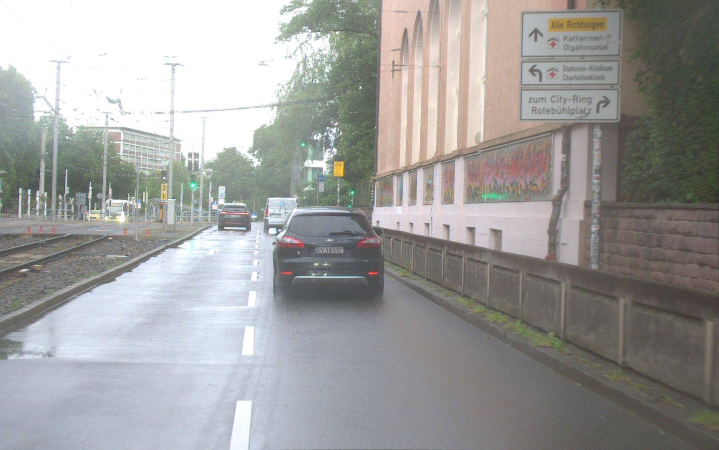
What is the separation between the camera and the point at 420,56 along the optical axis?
152 ft

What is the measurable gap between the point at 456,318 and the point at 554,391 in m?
7.04

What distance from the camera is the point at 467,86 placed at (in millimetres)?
37268

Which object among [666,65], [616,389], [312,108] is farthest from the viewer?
[312,108]

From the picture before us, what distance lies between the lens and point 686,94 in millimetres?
16712

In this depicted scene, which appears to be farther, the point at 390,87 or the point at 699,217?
the point at 390,87

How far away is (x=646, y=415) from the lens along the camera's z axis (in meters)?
9.37

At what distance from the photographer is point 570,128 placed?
869 inches

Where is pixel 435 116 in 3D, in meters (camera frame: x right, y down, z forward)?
(2.54, -3.35, 41.75)

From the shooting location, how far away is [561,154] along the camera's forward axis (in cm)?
2291

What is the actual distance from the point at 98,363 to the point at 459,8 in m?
26.8

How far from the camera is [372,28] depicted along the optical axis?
6617 centimetres

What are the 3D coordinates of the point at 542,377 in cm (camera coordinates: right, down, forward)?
(167, 141, 1158)

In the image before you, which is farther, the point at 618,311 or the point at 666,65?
the point at 666,65

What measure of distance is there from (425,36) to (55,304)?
29447mm

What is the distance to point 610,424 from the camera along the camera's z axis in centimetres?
908

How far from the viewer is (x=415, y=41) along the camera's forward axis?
49200mm

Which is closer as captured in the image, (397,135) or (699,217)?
(699,217)

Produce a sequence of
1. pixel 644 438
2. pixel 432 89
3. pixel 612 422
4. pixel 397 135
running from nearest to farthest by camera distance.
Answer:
1. pixel 644 438
2. pixel 612 422
3. pixel 432 89
4. pixel 397 135

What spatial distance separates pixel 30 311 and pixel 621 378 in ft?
30.3

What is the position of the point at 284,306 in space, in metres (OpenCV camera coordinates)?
(-1.09, 1.29, 19.23)

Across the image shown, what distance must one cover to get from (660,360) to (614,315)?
1.43 m

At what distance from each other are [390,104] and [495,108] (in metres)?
28.4
